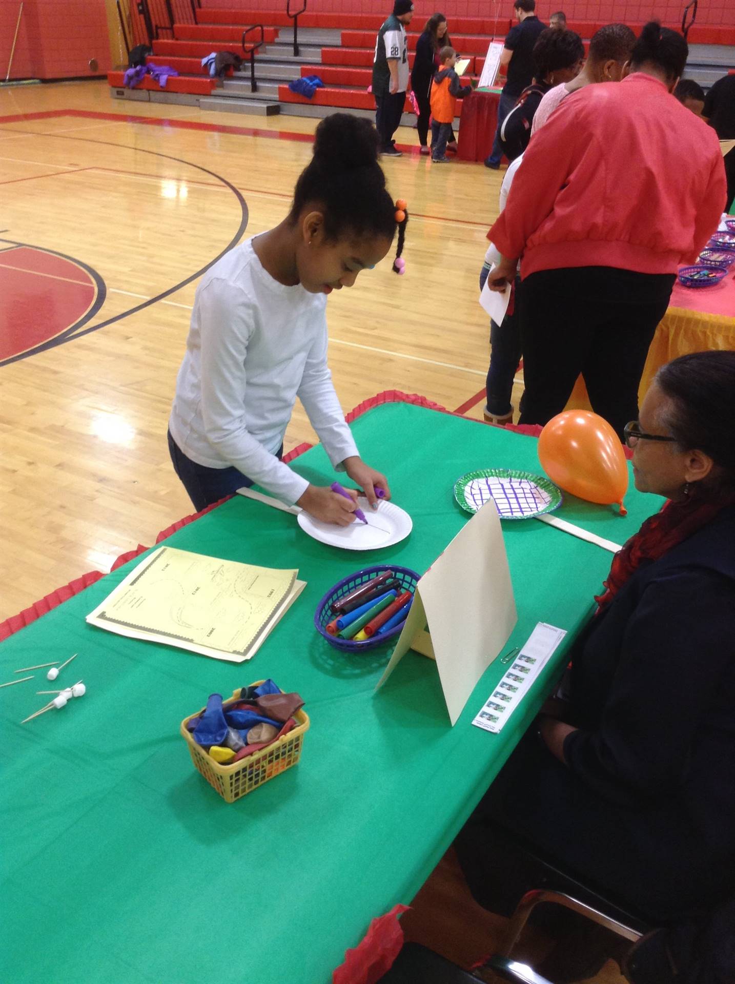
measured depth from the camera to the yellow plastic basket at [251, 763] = 1.36 meters
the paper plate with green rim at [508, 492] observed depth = 2.01 meters
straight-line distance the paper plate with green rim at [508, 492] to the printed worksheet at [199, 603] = 0.66 meters
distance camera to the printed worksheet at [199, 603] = 1.68 meters
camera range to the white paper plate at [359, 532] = 1.86 meters
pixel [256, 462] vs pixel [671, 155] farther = Pixel [671, 155]
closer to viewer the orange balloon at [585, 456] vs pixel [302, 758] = Pixel [302, 758]
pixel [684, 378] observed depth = 1.55 meters
